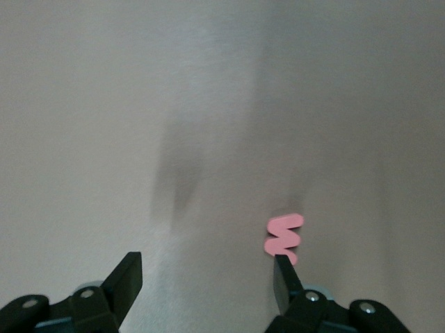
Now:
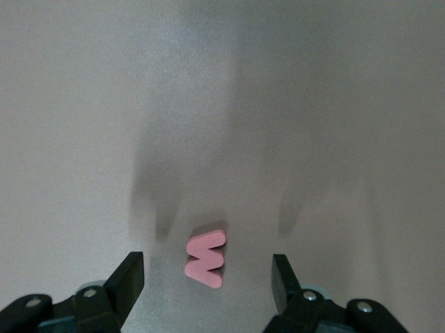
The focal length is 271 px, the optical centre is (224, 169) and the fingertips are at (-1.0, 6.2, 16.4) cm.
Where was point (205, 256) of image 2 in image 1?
[284, 234]
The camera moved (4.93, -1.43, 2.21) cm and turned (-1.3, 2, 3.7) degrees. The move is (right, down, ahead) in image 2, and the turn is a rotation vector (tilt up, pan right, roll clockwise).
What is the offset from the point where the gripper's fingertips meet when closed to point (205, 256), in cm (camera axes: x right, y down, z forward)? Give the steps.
Same point in image 1: (284, 234)
Lens distortion: small
Without the rotation = (284, 234) rotated by (1.3, -2, -3.7) degrees = (278, 223)
Parallax in x = 278 - 205 = 73 px
Pixels from centre = 278 - 224 = 54 px
Depth = (focal length × move right - pixels from centre × move ahead) / parallax = (271 × 4.93 - 54 × 2.21) / 73 = (1336.03 - 119.34) / 73 = 1216.69 / 73 = 16.7 cm
Right of the camera = (x - centre x) × depth / focal length = (205 - 224) × 16.7 / 271 = -1.2 cm
Down from the camera = (y - centre y) × depth / focal length = (256 - 169) × 16.7 / 271 = 5.4 cm
From the fingertips = (right, down, depth) - fingertips = (-1.2, 5.4, 16.7) - (-1.0, 6.2, 16.4) = (-0.2, -0.8, 0.3) cm
Between the fingers? yes
